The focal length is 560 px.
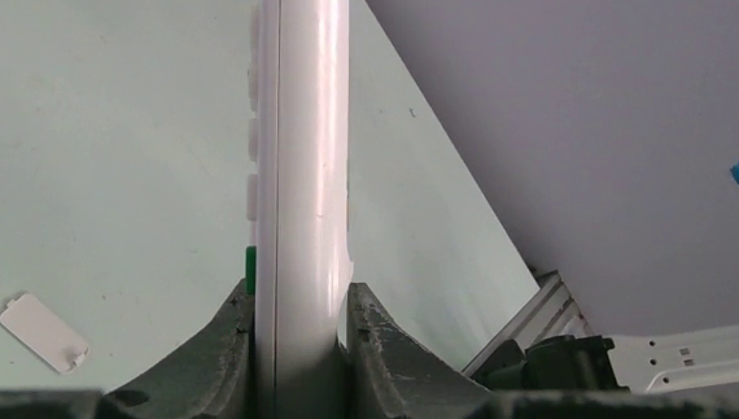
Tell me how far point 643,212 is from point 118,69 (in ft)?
2.246

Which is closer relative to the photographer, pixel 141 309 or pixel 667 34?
pixel 141 309

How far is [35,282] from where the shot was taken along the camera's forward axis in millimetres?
369

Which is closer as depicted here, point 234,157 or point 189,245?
point 189,245

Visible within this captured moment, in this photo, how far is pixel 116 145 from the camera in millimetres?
463

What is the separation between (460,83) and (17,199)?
672mm

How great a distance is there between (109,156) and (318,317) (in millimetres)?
416

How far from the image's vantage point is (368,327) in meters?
0.108

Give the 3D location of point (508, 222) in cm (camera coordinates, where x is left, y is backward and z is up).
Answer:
(-21.6, -90.5, -2.1)

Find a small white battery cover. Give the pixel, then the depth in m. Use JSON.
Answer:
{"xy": [43, 331], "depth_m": 0.359}

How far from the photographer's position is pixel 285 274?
101 millimetres

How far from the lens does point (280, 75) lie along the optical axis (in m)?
0.104

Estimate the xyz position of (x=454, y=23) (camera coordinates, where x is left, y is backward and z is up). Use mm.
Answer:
(-127, -877, 284)

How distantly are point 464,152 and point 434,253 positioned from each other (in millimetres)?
266

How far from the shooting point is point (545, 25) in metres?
0.805

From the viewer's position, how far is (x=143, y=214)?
0.452 metres

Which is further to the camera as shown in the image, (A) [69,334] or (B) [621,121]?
(B) [621,121]

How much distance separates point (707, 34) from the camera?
2.317 ft

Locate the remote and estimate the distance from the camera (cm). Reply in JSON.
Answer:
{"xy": [306, 105], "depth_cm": 10.4}
